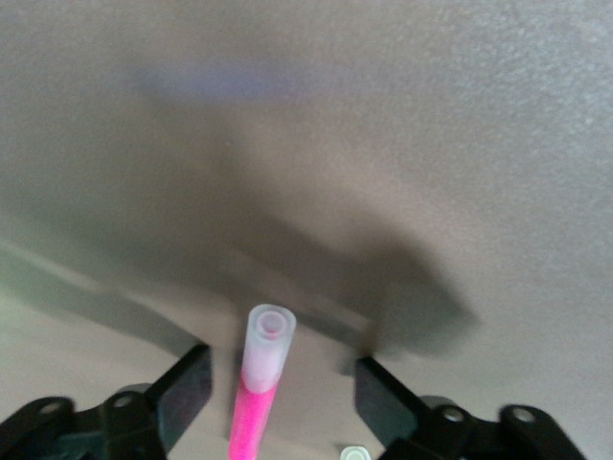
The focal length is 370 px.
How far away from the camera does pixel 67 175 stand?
0.10m

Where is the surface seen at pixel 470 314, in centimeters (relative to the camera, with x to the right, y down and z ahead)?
(5.0, 2.5, 11.4)

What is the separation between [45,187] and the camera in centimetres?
9.9

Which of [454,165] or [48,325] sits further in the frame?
[48,325]

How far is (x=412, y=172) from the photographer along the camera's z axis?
8.5 centimetres

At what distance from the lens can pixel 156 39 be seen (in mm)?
72

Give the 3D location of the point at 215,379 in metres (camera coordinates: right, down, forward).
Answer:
(-0.040, 0.062, 0.158)

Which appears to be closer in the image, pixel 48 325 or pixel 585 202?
pixel 585 202

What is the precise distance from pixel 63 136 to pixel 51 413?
0.07 m

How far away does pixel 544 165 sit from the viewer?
0.262 feet

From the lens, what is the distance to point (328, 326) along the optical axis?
0.12 meters

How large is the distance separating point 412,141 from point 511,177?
0.081 ft

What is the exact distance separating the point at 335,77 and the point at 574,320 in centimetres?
10.1

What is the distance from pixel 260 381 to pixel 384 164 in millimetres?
94

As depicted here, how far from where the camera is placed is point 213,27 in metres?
0.07

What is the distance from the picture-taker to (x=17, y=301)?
0.442ft

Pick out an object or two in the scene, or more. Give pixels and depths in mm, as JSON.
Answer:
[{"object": "pink marker", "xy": [258, 393], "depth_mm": 142}]

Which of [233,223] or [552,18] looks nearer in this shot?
[552,18]
